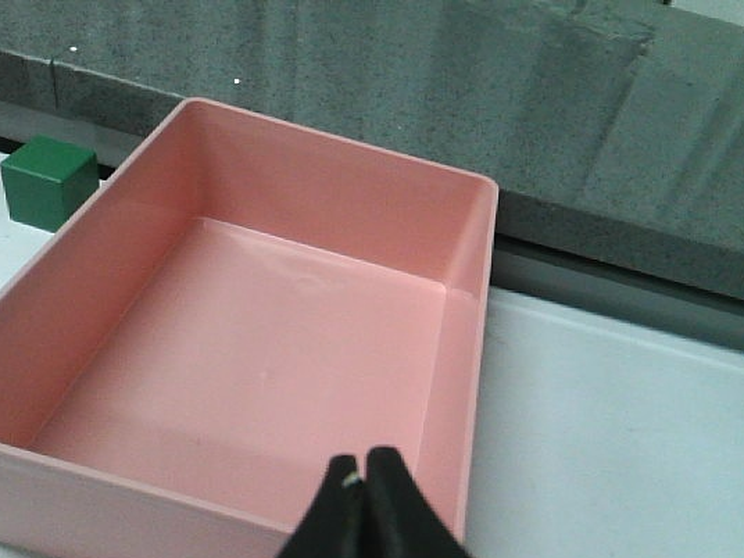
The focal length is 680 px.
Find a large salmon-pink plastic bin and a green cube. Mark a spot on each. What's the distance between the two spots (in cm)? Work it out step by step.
Large salmon-pink plastic bin: pixel (257, 308), depth ~ 49.7 cm
Green cube: pixel (50, 174), depth ~ 49.4 cm
Difference across the image ~ 17.6 cm
Depth difference = 49.7 - 49.4 = 0.3 cm
Distance = sqrt(difference across the image**2 + depth difference**2) = sqrt(17.6**2 + 0.3**2) = 17.6 cm
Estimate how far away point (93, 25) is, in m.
0.571
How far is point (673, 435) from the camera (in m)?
0.492
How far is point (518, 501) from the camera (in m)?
0.425
